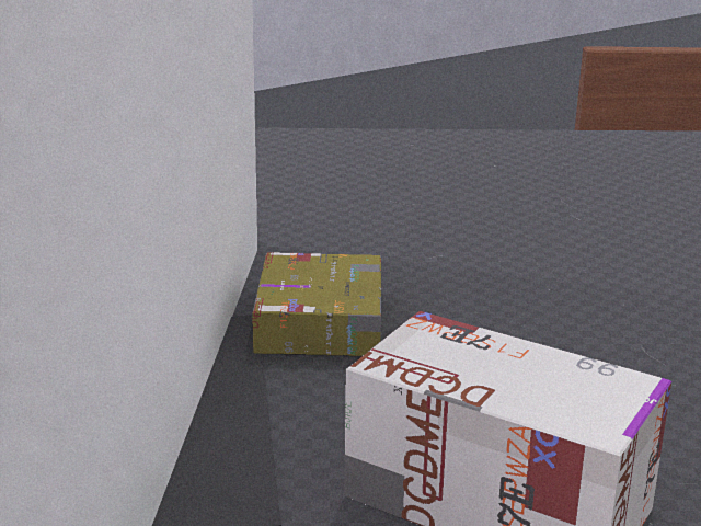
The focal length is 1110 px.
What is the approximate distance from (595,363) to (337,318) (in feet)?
0.573

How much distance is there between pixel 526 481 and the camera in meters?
0.455

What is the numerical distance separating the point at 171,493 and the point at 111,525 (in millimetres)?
89

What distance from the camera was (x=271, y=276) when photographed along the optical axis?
665mm

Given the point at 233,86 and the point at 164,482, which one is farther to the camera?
the point at 233,86

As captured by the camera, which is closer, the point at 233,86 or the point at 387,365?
the point at 387,365

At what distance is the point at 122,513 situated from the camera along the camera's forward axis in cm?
43.8

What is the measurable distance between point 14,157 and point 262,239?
485 mm

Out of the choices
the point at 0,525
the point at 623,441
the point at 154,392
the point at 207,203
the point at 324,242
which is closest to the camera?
the point at 0,525

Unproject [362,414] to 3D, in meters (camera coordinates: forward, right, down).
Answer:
(0.489, 0.005, 0.067)

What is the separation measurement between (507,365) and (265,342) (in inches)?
7.21

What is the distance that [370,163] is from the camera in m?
0.943

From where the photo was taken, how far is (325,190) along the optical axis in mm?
883

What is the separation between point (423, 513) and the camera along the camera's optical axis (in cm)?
49.0

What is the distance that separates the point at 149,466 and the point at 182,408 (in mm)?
66

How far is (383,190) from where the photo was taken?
88.5cm

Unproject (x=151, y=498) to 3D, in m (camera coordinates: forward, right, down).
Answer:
(0.487, -0.087, 0.103)

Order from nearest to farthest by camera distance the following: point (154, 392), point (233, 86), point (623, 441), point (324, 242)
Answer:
point (623, 441)
point (154, 392)
point (233, 86)
point (324, 242)

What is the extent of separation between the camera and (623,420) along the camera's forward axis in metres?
0.449

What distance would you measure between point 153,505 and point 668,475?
0.244 meters

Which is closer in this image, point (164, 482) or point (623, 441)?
point (623, 441)

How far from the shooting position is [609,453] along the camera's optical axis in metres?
0.429

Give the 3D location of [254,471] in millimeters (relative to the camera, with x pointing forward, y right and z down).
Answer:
(528, -46, 99)
